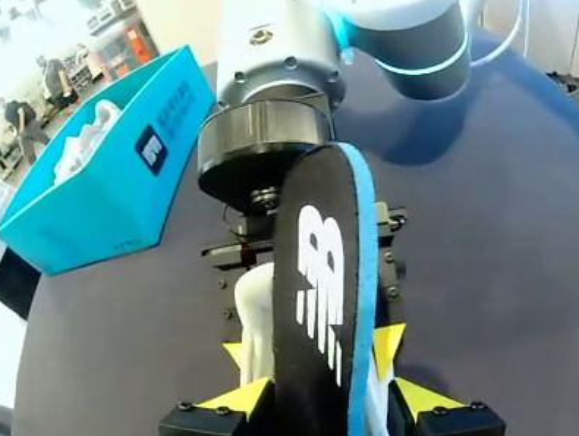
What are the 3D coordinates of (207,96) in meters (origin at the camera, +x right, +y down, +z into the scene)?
(-0.164, -0.239, 0.561)

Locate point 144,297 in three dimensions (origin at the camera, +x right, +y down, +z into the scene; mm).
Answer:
(-168, 83, 319)

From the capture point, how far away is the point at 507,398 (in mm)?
150

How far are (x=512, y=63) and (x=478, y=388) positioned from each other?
0.577 meters

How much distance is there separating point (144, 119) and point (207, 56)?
7.241ft

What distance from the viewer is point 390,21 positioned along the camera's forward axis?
0.191 meters

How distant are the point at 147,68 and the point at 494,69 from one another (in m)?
0.649

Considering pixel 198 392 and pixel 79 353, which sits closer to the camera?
pixel 198 392

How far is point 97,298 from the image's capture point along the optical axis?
346 millimetres

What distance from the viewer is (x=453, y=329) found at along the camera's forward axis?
0.198 m

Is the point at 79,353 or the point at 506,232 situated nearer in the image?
the point at 506,232

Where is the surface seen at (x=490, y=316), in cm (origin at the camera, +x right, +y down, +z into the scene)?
(15.3, 7.2, 19.3)

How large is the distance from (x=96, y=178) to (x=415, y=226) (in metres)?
0.322

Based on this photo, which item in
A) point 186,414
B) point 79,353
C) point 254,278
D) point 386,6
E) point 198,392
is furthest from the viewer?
point 79,353

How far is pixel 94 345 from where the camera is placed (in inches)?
11.81

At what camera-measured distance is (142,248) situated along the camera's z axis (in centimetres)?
36.8

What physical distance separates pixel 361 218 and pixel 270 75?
0.146 m

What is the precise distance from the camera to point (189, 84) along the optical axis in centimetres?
49.4

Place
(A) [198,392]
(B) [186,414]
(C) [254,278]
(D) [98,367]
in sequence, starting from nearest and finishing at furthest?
(B) [186,414] → (C) [254,278] → (A) [198,392] → (D) [98,367]

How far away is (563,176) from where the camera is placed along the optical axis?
0.247 metres

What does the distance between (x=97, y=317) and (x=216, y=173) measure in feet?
1.038

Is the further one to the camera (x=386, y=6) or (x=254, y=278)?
(x=386, y=6)

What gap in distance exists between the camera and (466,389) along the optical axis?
0.546ft
